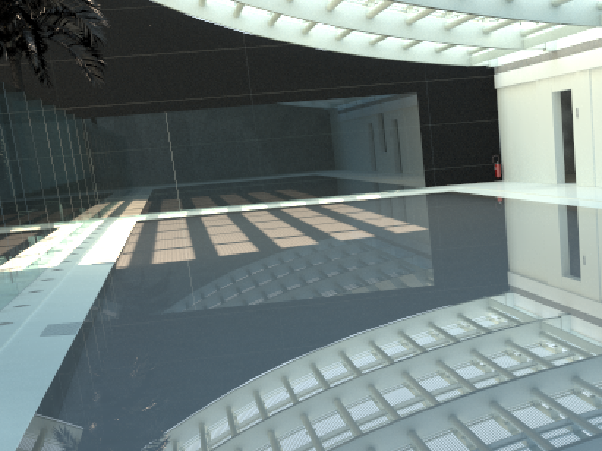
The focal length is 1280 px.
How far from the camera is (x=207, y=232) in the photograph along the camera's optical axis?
2807 cm

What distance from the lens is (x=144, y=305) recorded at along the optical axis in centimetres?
1486

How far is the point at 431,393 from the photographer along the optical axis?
8008 millimetres

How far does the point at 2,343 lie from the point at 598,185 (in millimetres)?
21302

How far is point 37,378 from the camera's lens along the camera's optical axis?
33.6 feet

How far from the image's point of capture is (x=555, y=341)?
9495mm

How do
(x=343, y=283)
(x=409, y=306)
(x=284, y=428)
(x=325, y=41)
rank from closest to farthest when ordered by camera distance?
(x=284, y=428) → (x=409, y=306) → (x=343, y=283) → (x=325, y=41)

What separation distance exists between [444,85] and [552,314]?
29.6m

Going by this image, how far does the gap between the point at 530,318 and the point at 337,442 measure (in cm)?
434

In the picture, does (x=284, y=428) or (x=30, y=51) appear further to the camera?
(x=30, y=51)

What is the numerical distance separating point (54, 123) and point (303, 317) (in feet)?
53.1

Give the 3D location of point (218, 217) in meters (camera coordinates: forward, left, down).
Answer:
(34.09, 2.04, -0.13)

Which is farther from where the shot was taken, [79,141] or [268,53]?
[268,53]

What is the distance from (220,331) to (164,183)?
1043 inches

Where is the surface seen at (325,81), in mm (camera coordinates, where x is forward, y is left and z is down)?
(39823, -798, -3999)

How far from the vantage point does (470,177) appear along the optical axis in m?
40.3

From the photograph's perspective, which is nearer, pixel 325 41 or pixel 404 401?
pixel 404 401

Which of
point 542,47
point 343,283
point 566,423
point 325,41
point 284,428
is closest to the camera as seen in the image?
point 566,423

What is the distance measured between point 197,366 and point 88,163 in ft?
88.7

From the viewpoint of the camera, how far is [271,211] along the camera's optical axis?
114 feet

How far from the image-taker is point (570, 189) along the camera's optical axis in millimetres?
31173

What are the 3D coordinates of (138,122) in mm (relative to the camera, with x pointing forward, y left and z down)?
(38068, 4357, -2613)

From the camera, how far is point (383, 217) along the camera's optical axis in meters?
27.6
